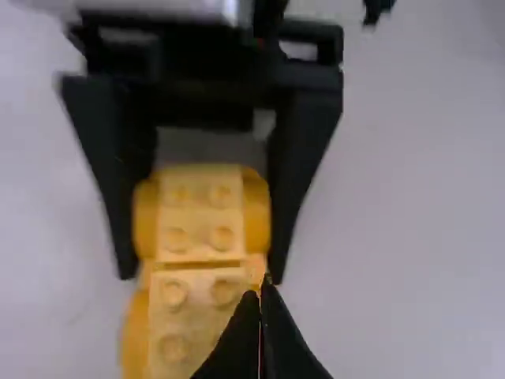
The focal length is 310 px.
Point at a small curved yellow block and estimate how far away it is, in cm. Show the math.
Position in the image: (202, 215)
Edge pixels: (141, 268), (262, 278)
Size in the image = √((262 − 141)² + (278 − 268)²) = 121 px
Actual size ≈ 4.7 cm
Depth = focal length × actual size / size in the image = 310 × 4.7 / 121 = 12.0 cm
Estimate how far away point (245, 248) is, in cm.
11.9
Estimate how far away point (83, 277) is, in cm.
14.5
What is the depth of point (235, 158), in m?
0.177
